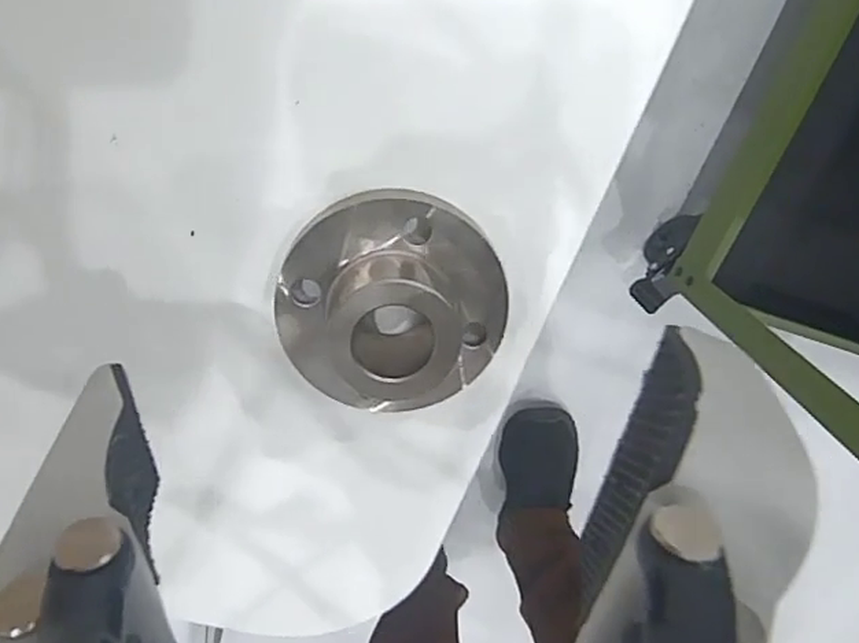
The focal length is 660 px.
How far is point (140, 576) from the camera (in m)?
0.086
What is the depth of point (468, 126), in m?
0.144
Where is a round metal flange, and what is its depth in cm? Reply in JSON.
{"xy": [393, 292], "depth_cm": 14.0}
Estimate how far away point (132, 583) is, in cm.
8.4
